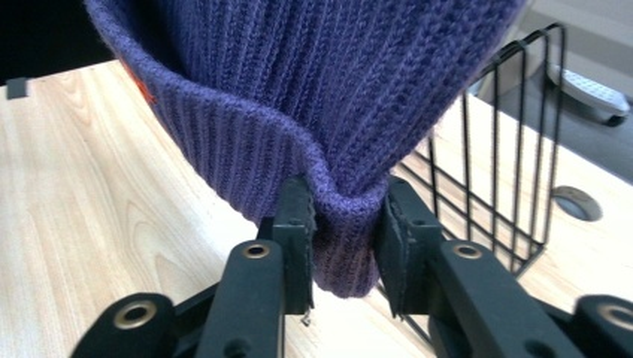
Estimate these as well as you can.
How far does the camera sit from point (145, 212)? 12.1 inches, roughly.
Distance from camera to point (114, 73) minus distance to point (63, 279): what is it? 7.8 inches farther.
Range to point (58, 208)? Around 12.0 inches.
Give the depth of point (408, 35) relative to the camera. Close to 2.6 inches.
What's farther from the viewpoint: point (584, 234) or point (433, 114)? Point (584, 234).
